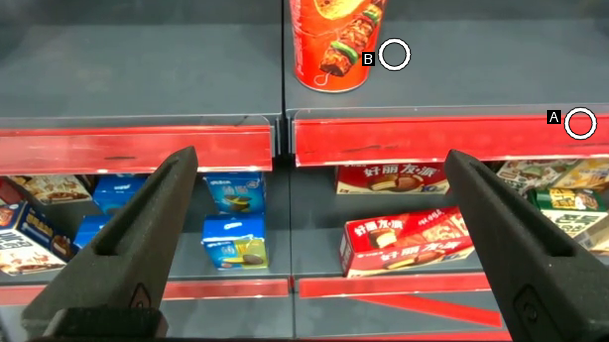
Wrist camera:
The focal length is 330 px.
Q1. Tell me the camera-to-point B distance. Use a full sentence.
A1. The distance from the camera to point B is 32.1 centimetres.

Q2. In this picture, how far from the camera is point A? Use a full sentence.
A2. The camera is separated from point A by 28.6 centimetres.

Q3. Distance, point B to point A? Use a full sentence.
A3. Measured in 3D, the distance from point B to point A is 17.5 centimetres.

